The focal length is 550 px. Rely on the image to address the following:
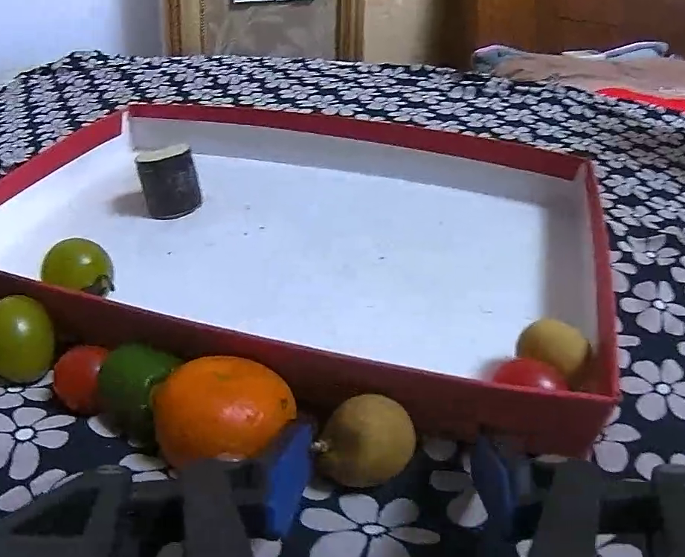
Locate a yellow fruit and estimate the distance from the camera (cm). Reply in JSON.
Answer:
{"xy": [553, 343], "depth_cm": 18.4}

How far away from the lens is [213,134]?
1.192ft

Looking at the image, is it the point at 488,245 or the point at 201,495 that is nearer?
the point at 201,495

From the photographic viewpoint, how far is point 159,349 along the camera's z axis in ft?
0.61

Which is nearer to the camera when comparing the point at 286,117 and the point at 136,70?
the point at 286,117

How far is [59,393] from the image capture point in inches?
7.12

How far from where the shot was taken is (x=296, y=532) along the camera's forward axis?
0.471 feet

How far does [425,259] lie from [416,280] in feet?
0.06

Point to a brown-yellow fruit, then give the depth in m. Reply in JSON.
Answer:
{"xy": [368, 436], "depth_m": 0.149}

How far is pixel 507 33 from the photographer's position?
3.823 ft

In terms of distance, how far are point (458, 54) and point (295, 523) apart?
4.093 ft

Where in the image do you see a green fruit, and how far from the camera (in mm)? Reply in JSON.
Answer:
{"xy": [132, 382], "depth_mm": 171}

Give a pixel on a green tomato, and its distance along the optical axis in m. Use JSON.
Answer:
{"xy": [18, 337], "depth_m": 0.189}

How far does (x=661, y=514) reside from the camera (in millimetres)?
66

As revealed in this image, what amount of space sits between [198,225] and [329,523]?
0.20 meters

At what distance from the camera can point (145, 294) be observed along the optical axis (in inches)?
9.67

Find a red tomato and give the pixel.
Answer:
(527,374)

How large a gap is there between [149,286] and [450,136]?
7.41 inches

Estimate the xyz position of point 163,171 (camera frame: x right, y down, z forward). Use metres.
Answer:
(-0.099, -0.059, 0.293)

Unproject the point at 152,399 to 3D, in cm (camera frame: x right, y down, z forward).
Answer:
(-6.0, 3.7, 16.4)

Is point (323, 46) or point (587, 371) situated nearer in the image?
point (587, 371)

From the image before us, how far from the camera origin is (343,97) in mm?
517
